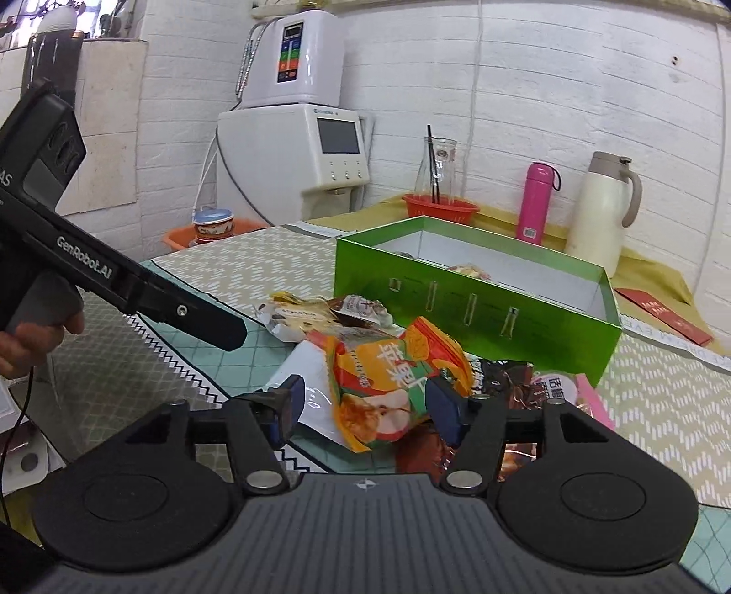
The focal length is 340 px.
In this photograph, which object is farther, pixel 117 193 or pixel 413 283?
pixel 117 193

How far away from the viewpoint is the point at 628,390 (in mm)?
244

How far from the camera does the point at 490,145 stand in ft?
2.459

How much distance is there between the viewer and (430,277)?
0.958 feet

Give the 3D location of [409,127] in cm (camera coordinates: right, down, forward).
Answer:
(11.6, -46.4, 84.8)

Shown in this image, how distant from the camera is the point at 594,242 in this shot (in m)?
0.581

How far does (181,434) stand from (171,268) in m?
0.420

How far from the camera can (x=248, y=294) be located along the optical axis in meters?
0.362

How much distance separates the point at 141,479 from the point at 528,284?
47.5cm

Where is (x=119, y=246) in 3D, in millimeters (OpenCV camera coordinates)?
(-770, -157, 843)

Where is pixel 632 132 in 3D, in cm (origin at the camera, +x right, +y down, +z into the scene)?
(61.0, -37.9, 53.4)

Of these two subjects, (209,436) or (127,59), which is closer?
(209,436)

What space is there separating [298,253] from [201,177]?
2.548 ft

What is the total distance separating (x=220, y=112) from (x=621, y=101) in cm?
119.9

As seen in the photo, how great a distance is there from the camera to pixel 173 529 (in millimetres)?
36

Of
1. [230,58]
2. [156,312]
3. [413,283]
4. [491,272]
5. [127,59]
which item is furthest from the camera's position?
[230,58]

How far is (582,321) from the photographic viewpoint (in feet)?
0.741

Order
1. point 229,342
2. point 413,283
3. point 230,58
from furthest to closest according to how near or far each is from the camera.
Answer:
point 230,58 → point 413,283 → point 229,342

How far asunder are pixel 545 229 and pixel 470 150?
272 millimetres

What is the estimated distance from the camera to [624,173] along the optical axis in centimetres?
50.3

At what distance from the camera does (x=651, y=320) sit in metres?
0.405

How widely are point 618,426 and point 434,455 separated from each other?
0.170 metres
